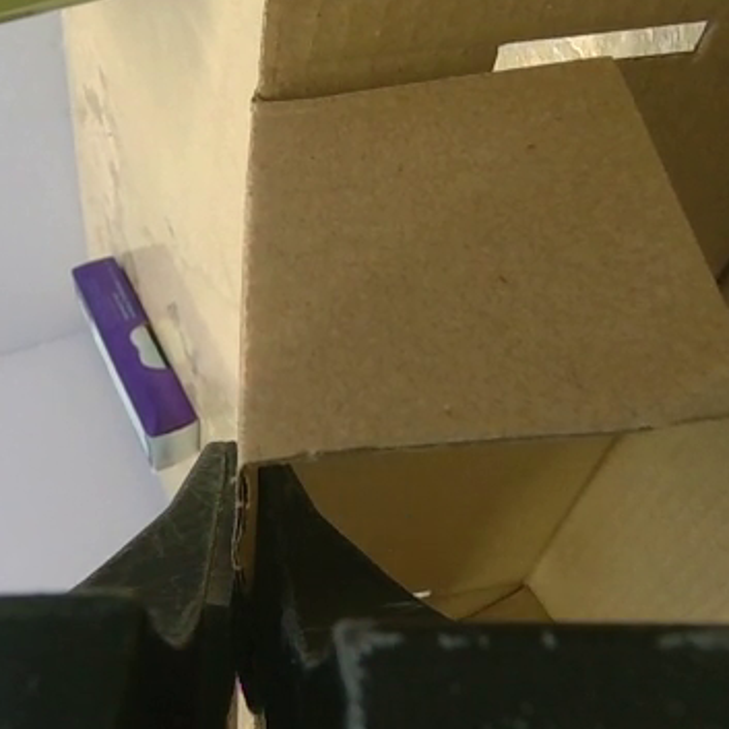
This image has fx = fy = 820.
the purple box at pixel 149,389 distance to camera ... 618 mm
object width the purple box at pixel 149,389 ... 43 mm
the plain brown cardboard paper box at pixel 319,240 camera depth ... 103 mm
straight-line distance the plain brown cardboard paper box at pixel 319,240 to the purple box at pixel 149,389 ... 524 mm
